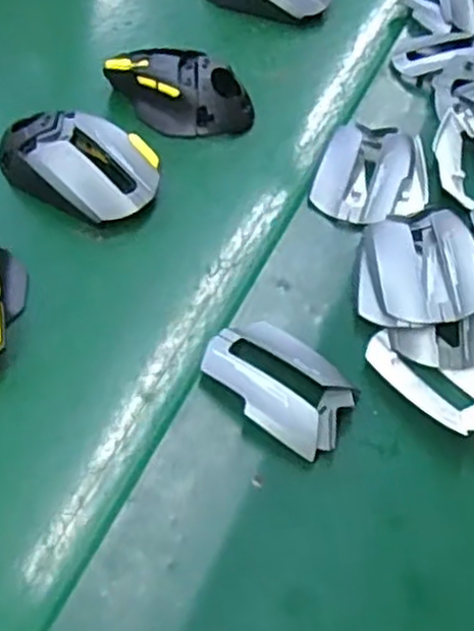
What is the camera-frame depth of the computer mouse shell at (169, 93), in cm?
53.9
